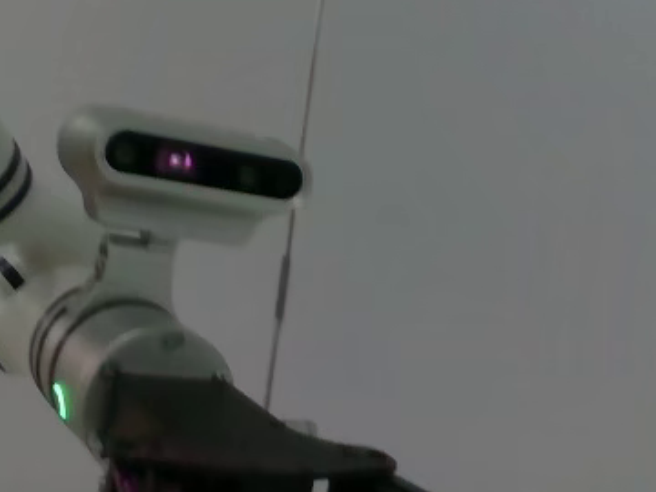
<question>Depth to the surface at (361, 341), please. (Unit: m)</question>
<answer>0.741m</answer>
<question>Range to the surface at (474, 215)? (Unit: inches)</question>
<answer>29.4in</answer>
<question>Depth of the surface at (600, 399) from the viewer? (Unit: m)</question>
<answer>0.774m</answer>
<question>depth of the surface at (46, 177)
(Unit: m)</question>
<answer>0.698m</answer>
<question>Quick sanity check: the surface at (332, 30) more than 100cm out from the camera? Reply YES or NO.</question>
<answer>NO</answer>
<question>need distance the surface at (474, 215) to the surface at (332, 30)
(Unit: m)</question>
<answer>0.157m</answer>
